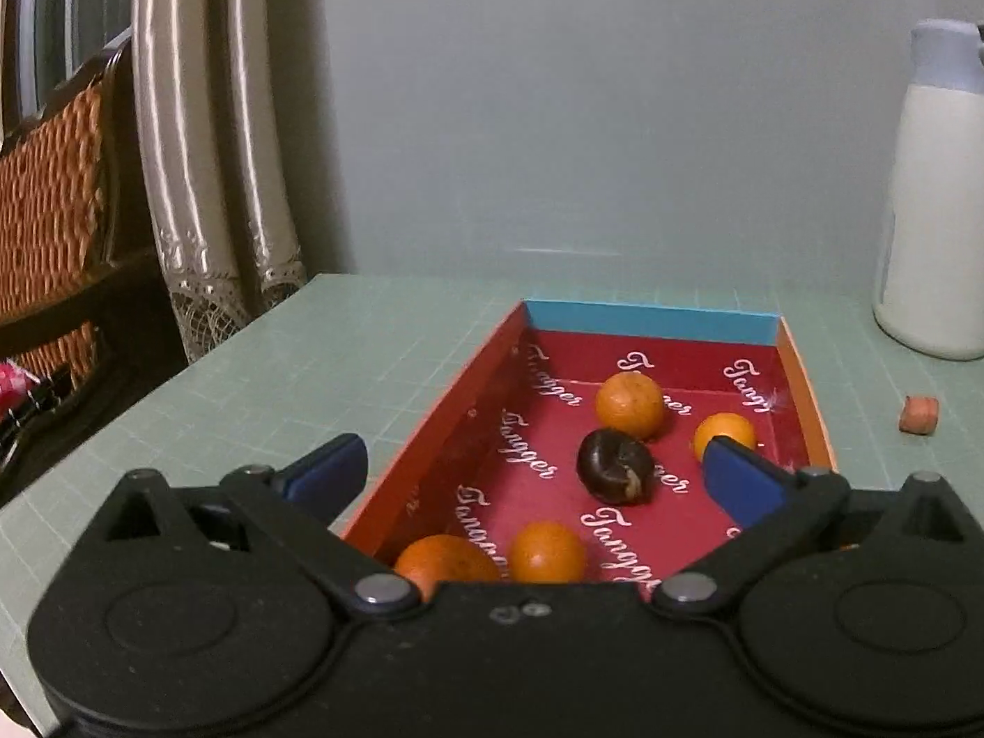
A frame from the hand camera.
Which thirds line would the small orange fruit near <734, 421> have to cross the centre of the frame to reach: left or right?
left

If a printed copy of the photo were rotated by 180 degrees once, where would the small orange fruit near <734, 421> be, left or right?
left

